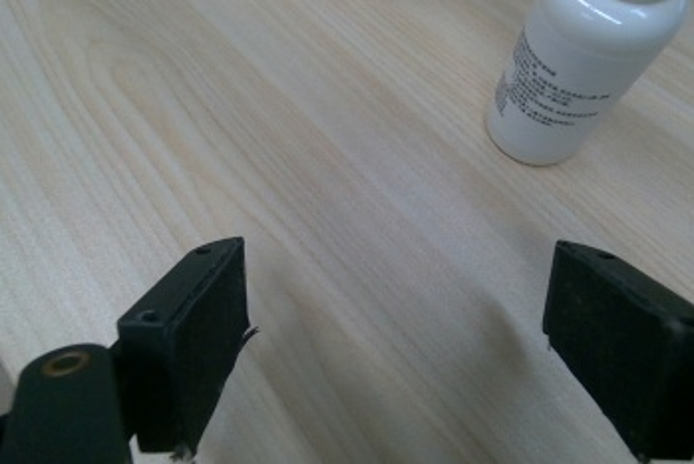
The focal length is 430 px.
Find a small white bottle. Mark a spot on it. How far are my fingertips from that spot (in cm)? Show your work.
Where the fingertips would meet: pixel (387, 264), depth ≈ 11.2 cm
Small white bottle: pixel (577, 68), depth ≈ 9.6 cm
Forward = object depth − fingertip depth = 9.6 − 11.2 = -1.6 cm
Right of the fingertips ≈ 4.2 cm
Down from the fingertips ≈ -4.5 cm
Straight-line distance = √(forward² + right² + down²) = √((-1.6)² + 4.2² + (-4.5)²) = 6.4 cm
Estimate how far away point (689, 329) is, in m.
0.06
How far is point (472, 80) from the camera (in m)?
0.14
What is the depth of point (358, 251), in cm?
12.1
